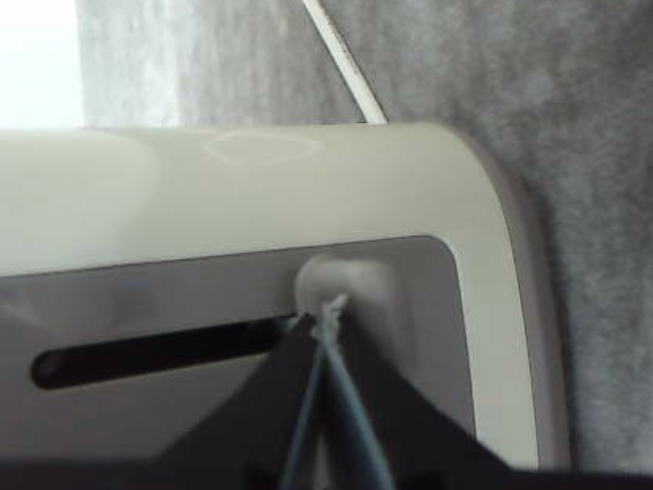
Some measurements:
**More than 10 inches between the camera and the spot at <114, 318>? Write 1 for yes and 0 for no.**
0

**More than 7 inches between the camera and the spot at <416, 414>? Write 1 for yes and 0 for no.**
0

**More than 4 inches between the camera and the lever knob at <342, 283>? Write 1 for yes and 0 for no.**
1

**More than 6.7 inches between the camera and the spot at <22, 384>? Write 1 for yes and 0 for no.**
0

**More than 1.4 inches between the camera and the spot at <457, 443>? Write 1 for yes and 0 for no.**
1

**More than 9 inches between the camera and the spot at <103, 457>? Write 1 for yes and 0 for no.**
0

